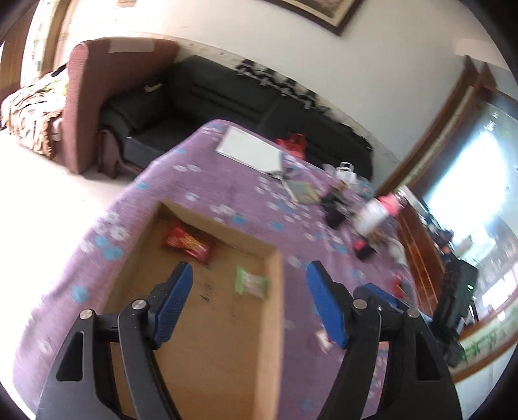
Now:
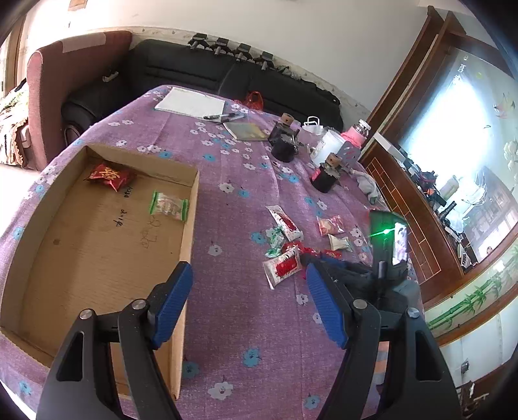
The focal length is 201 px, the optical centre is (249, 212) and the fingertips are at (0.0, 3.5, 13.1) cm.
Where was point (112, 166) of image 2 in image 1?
[189, 230]
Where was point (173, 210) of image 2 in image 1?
[256, 288]
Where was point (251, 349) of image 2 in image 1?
[307, 399]
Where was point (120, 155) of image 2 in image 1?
[201, 222]
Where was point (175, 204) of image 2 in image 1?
[257, 282]
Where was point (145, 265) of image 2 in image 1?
[235, 341]
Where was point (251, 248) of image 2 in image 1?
[313, 321]
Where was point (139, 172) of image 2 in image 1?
[217, 240]
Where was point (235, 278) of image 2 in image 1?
[303, 348]
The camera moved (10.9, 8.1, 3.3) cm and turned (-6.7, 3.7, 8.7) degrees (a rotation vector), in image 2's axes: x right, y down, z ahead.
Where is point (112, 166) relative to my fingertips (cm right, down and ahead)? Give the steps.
Match in image 1: (189, 230)
Lens distortion: too large to triangulate
Estimated depth ~ 25.5 cm
Right of the camera ~ -21.4 cm
Down from the camera ~ -7.2 cm
Offset = (right, down, depth) - fingertips = (-21.4, -7.2, 25.5) - (0.0, 3.5, 13.1) = (-21.4, -10.7, 12.4) cm
Would closing now pinch that exact spot? no
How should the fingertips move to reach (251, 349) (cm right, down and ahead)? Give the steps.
Match in image 1: (307, 399)
Lens distortion: too large to triangulate
Estimated depth ~ 18.7 cm
Right of the camera ~ 0.2 cm
Down from the camera ~ 15.5 cm
Offset = (right, down, depth) - fingertips = (0.2, 15.5, 18.7) - (0.0, 3.5, 13.1) = (0.2, 12.0, 5.6) cm
Would closing now pinch that exact spot? no
